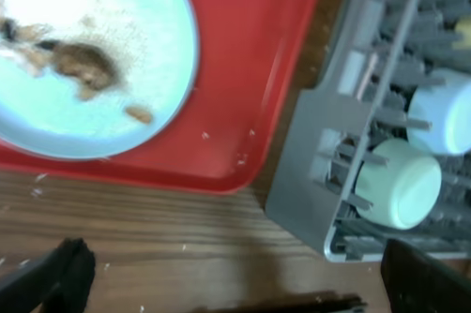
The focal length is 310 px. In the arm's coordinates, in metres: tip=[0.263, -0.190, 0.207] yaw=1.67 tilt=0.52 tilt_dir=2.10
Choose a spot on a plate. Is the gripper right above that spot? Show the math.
Plate: pixel (29, 109)
Spot straight below the gripper: (131, 133)
Error right in the picture: about -0.075 m
Error up in the picture: about 0.025 m
Picture right, in the arm's axes = (cos(yaw), sin(yaw)) = (cos(1.67), sin(1.67)) = (-0.099, 0.995)
Picture up, in the arm's axes = (-sin(yaw), cos(yaw)) = (-0.995, -0.099)
Move = error right * picture right + error up * picture up = -0.075 * (-0.099, 0.995) + 0.025 * (-0.995, -0.099) = (-0.017, -0.077) m
Goal = tip + move = (0.263, -0.190) + (-0.017, -0.077) = (0.246, -0.267) m
Distance to move = sqrt((-0.017)^2 + (-0.077)^2) = 0.079 m
Lined up (within 0.02 m)? 0.079 >= 0.02, so no
